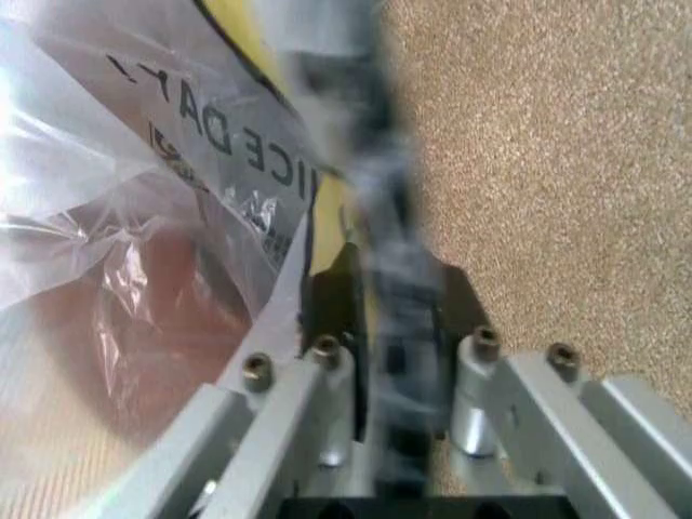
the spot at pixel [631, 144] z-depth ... 22 centimeters.
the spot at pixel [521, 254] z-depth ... 26 centimeters.
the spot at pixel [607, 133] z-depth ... 23 centimeters.
